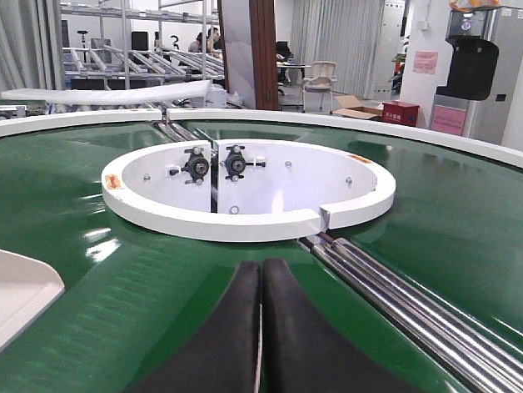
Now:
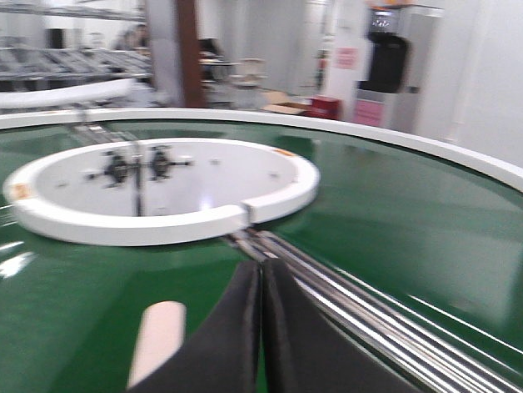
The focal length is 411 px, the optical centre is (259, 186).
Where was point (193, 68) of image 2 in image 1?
[266, 71]
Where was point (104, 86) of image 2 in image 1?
[184, 86]
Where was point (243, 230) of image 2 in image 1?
[318, 235]
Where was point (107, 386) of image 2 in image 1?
hidden
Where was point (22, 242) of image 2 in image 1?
[110, 229]
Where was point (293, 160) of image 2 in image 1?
[369, 167]
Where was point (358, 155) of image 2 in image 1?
[437, 165]
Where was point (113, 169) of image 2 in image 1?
[192, 166]
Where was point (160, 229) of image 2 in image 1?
[237, 227]
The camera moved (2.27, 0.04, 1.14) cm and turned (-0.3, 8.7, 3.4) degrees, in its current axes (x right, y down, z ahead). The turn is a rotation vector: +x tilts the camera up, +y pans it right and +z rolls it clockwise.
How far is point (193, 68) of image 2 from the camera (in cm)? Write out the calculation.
Same point in image 1: (266, 71)
Lens distortion: small
Without the rotation = (266, 71) rotated by (0.3, -8.7, -3.4) degrees = (196, 69)
Disparity in x = 196 - 193 = 3 px, too small to triangulate
Depth: about 207.2 cm
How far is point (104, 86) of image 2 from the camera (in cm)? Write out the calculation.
Same point in image 1: (184, 86)
Lens distortion: small
Without the rotation = (184, 86) rotated by (0.3, -8.7, -3.4) degrees = (111, 86)
Disparity in x = 111 - 104 = 7 px, too small to triangulate
Depth: about 197.1 cm
